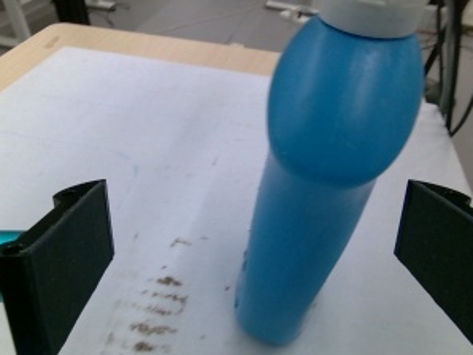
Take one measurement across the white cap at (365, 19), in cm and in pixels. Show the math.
True size ≈ 2.8 cm
Opposite edges: (323, 19), (419, 19)
Size in pixels = 419 - 323 = 96 px
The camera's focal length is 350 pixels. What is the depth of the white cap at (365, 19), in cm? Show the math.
Depth = focal length * true size / size in pixels = 350 * 2.8 / 96 = 10.2 cm
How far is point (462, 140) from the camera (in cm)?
153.3
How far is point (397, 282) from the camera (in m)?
0.242
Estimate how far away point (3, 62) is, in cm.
47.5
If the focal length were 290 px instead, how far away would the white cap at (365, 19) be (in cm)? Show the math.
Depth = focal length * true size / size in pixels = 290 * 2.8 / 96 = 8.5 cm
